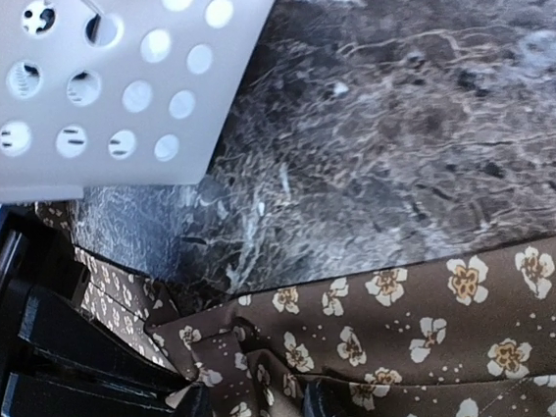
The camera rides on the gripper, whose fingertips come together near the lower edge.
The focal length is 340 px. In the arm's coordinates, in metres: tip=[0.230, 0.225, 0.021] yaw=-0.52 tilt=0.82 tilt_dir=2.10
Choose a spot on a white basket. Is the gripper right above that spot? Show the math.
White basket: pixel (68, 112)
Going straight down, the gripper lands at: (270, 389)
Offset right in the image ~ -0.023 m
Offset up in the image ~ 0.081 m
Image right, in the arm's axes = (cos(yaw), sin(yaw)) = (cos(-0.52), sin(-0.52)) = (0.868, -0.497)
Image up, in the arm's axes = (-sin(yaw), cos(yaw)) = (0.497, 0.868)
Move = offset right * image right + offset up * image up = -0.023 * (0.868, -0.497) + 0.081 * (0.497, 0.868) = (0.020, 0.082) m
New position = tip + move = (0.230, 0.225) + (0.020, 0.082) = (0.250, 0.307) m
Distance to move = sqrt(0.020**2 + 0.082**2) = 0.084 m
Lined up (within 0.02 m)? 0.084 >= 0.02, so no
